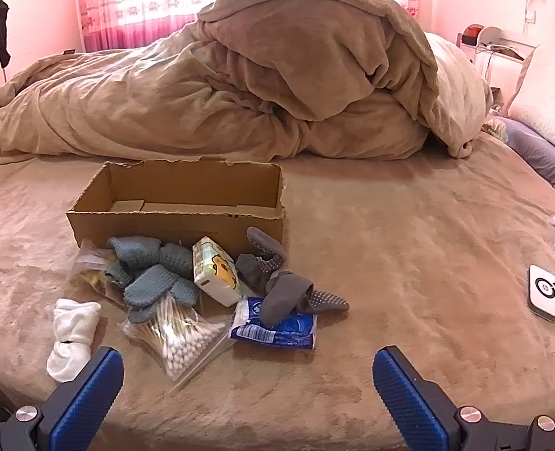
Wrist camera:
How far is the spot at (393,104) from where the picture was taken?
22.6 inches

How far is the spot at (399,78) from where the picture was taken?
19.5 inches

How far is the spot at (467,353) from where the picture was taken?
10.5 inches

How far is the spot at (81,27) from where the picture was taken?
85.0 inches

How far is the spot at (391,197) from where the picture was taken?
19.7 inches

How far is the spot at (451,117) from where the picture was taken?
23.0 inches

